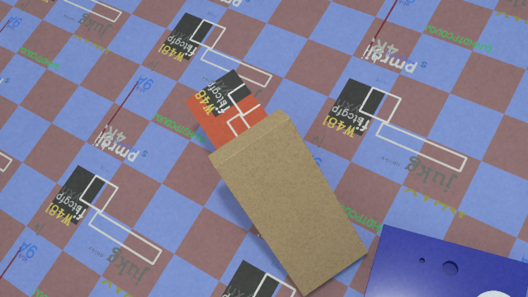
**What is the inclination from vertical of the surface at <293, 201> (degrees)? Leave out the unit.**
39

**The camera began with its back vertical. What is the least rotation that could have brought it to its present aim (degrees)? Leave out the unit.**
64

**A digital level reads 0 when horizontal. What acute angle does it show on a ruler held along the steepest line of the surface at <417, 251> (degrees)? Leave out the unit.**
0

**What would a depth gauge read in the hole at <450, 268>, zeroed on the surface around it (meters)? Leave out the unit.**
0.01

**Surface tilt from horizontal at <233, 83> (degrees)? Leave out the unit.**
0

